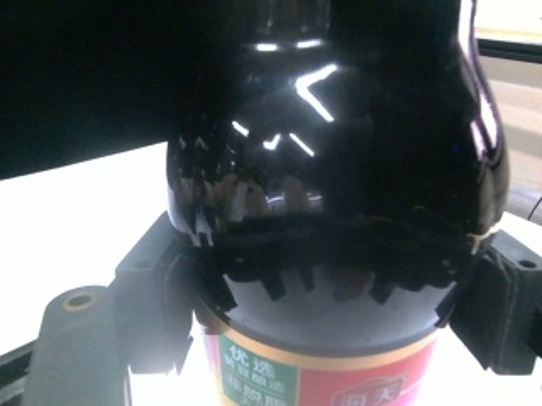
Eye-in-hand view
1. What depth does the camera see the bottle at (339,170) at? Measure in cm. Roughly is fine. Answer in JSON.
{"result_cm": 5}
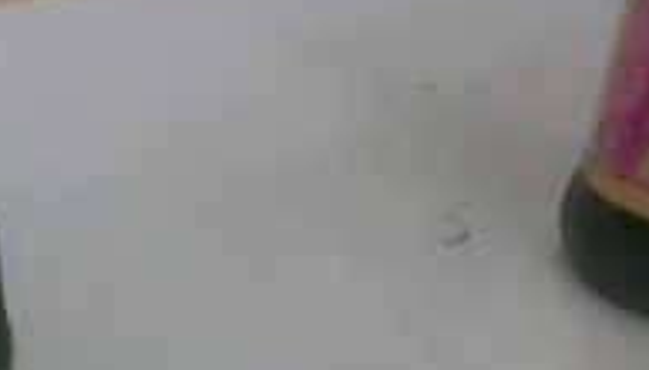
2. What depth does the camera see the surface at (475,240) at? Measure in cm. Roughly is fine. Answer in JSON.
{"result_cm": 27}
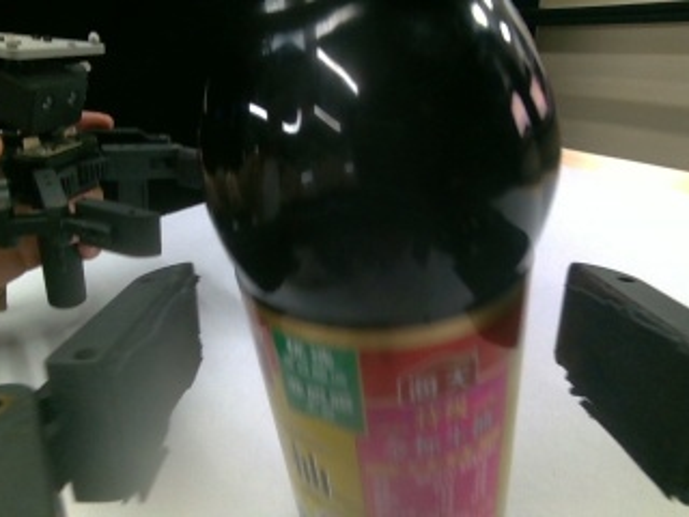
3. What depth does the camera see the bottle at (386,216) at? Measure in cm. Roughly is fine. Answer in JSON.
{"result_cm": 6}
